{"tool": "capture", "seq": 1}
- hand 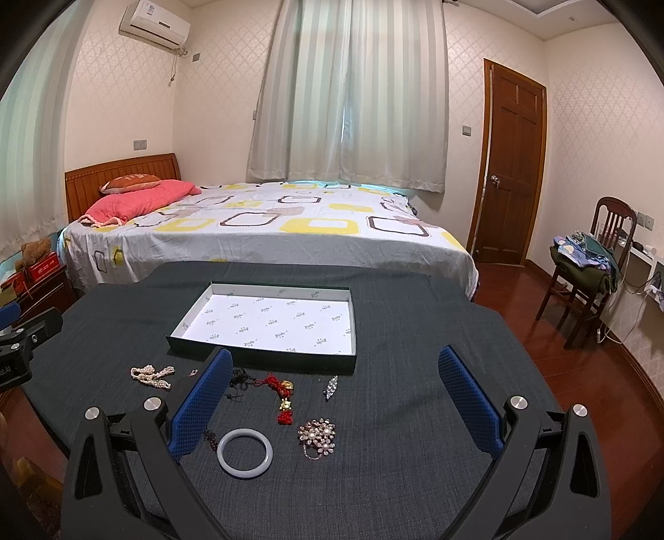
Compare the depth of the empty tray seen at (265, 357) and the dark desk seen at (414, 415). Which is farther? the empty tray
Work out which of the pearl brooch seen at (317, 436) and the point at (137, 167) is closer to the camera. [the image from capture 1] the pearl brooch seen at (317, 436)
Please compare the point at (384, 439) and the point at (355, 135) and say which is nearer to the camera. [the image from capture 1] the point at (384, 439)
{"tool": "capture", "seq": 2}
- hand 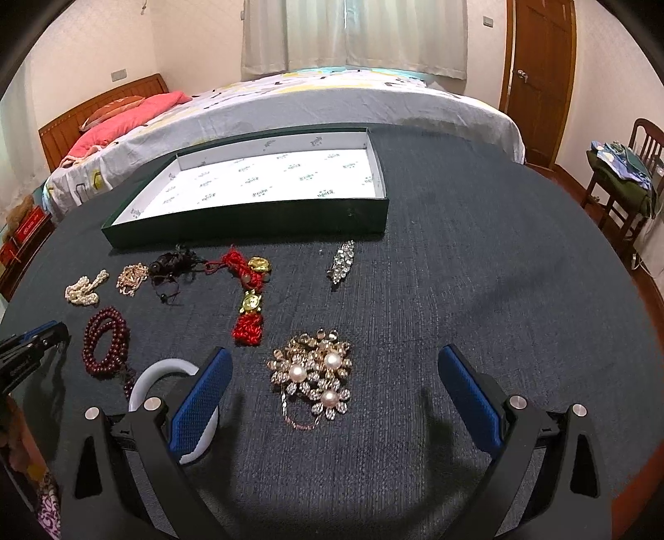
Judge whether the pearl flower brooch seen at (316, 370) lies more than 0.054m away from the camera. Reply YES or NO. YES
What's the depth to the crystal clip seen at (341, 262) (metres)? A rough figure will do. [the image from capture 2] approximately 0.18m
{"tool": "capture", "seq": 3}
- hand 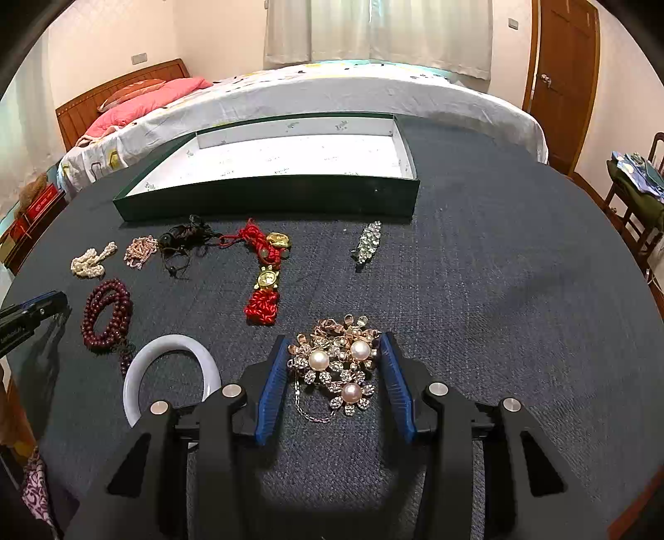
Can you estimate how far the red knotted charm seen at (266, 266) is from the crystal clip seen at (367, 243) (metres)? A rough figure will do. approximately 0.07m
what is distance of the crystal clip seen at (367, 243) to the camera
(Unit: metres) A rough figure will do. approximately 0.17m
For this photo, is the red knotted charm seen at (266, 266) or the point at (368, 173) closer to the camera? the red knotted charm seen at (266, 266)
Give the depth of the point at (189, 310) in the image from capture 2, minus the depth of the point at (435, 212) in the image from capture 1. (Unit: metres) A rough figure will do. -1.96m
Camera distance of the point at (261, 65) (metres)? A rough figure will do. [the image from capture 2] approximately 1.36m
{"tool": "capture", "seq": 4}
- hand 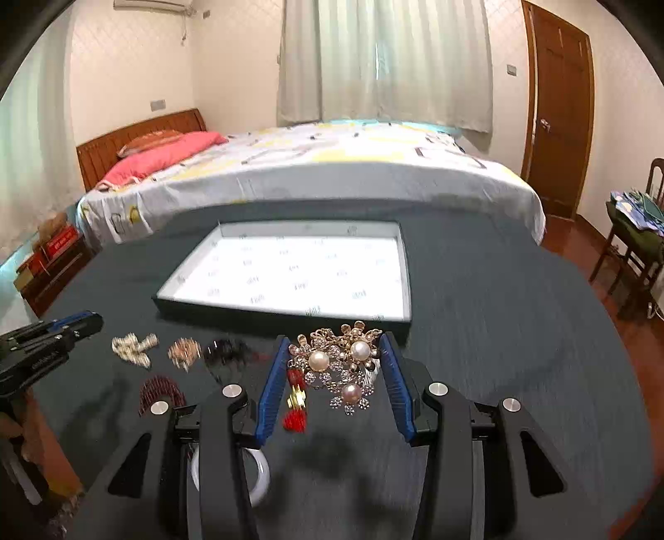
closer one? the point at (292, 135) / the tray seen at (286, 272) the tray seen at (286, 272)
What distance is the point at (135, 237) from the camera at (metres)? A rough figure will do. approximately 0.83m
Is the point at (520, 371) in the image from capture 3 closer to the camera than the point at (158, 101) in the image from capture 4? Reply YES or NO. YES
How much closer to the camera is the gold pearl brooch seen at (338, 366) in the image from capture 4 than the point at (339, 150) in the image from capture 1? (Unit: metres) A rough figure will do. 1.77m
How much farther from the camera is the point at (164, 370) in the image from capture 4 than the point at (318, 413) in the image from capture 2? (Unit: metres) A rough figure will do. 0.11m
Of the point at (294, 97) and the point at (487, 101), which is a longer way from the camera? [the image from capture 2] the point at (487, 101)
